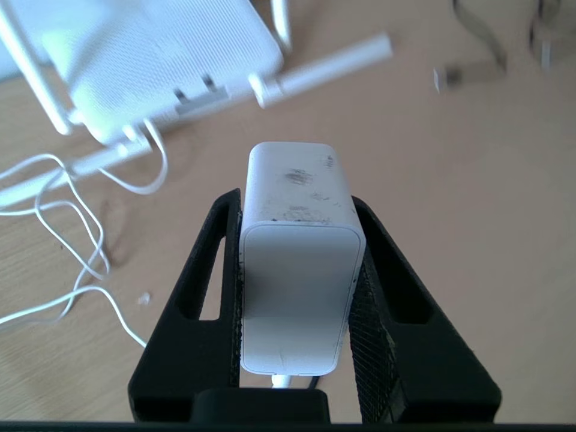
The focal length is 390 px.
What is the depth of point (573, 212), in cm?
42.7
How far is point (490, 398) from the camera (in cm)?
6.4
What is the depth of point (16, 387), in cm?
31.9
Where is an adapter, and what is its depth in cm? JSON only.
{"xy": [299, 263], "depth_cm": 9.7}
